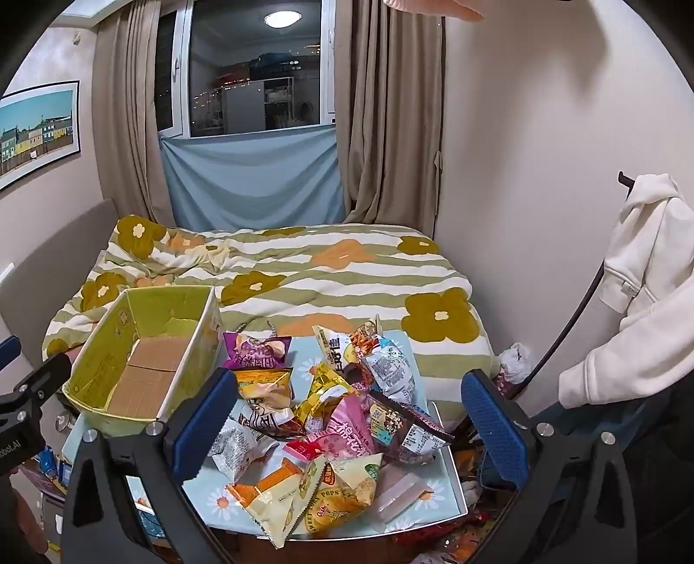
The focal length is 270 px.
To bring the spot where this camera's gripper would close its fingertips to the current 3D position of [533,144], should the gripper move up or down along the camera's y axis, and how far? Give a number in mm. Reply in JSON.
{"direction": "up", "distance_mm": 558}

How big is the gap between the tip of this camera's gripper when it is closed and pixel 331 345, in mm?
311

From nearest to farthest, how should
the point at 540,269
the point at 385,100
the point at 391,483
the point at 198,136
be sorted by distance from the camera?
the point at 391,483
the point at 540,269
the point at 385,100
the point at 198,136

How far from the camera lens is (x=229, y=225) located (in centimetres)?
164.5

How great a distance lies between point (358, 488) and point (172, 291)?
506mm

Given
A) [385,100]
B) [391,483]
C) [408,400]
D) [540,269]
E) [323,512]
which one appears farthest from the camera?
[385,100]

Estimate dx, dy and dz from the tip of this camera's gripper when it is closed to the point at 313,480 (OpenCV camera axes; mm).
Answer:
(-33, 138, 79)

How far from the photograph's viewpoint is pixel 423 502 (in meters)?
0.272

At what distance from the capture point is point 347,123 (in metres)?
1.214

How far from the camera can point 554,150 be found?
1.800 ft

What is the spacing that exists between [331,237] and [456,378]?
2.855 feet

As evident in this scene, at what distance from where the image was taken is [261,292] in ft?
3.165

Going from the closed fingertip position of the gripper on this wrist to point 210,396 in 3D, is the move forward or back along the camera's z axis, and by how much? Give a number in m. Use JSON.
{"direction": "back", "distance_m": 0.044}

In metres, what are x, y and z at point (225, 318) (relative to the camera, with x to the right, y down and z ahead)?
(-0.410, 0.073, 0.831)

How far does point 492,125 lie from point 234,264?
130.6 centimetres

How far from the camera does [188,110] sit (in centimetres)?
113.6

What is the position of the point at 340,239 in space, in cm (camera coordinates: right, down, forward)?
(-3.3, -27.4, 126.1)

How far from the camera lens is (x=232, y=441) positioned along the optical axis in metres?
0.289

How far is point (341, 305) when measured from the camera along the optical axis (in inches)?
36.78

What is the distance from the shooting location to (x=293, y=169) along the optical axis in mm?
1502

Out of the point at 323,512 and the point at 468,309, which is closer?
the point at 323,512

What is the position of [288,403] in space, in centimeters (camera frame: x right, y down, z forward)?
(-8.7, 15.8, 36.5)

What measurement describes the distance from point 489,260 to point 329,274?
69.5cm

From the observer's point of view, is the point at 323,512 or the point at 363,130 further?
the point at 363,130

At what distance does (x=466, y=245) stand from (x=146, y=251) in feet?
5.242

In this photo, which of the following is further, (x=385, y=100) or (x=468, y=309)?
(x=385, y=100)

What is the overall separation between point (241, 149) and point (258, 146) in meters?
0.106
